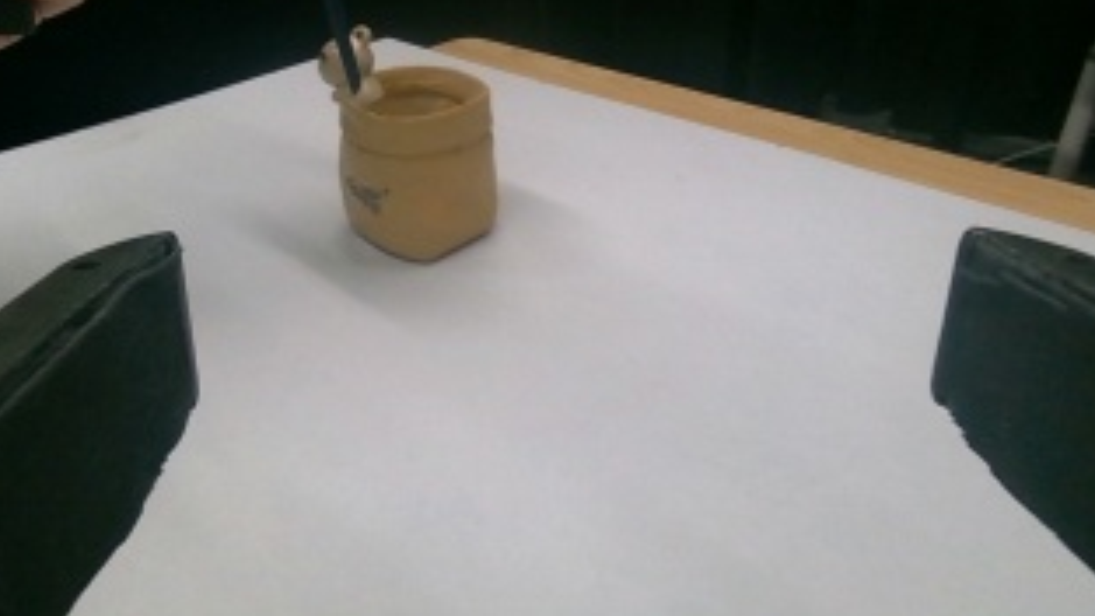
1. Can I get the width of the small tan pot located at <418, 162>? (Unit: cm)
7.4
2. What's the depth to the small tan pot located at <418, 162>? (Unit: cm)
35.1
